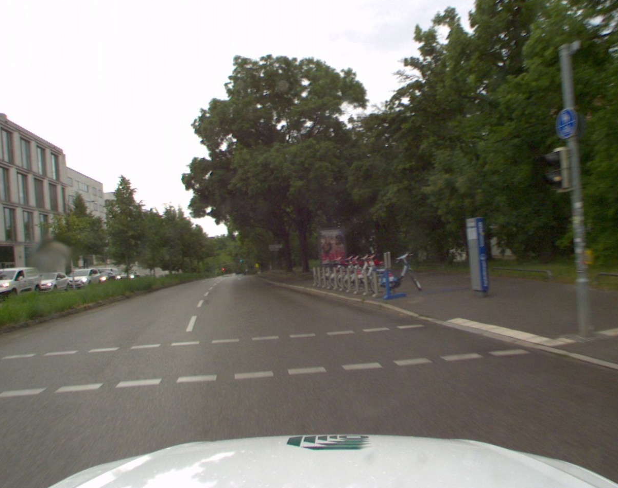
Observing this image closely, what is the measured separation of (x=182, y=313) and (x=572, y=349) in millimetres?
10436

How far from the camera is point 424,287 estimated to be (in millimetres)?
14712

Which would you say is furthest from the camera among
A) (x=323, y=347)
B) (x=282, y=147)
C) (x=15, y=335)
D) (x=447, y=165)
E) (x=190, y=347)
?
(x=282, y=147)

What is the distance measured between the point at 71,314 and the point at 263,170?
40.2 feet

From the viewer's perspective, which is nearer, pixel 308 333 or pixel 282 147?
pixel 308 333

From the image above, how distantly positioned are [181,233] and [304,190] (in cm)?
2779

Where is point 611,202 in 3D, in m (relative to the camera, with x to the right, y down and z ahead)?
(8.13, -1.10, 13.19)

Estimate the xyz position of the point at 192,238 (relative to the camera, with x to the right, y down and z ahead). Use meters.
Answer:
(-13.12, -0.68, 57.09)

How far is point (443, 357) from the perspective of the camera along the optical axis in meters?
6.66

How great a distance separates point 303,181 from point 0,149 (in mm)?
39611

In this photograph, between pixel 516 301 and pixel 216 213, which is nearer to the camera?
pixel 516 301

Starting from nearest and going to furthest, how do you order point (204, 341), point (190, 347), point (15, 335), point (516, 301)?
point (190, 347)
point (204, 341)
point (516, 301)
point (15, 335)

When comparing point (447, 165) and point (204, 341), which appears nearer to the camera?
point (204, 341)

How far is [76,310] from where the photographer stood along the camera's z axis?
689 inches

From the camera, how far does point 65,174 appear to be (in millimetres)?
66652

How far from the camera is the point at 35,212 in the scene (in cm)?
5646

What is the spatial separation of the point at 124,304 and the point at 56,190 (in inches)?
1999

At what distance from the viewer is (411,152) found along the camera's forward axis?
2113 cm

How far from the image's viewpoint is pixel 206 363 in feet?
23.3

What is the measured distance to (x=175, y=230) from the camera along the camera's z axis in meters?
48.4

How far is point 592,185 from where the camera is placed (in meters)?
13.8

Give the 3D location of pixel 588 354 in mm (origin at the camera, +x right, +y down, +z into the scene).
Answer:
(3549, 1379, 6234)

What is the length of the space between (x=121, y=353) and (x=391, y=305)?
6245mm
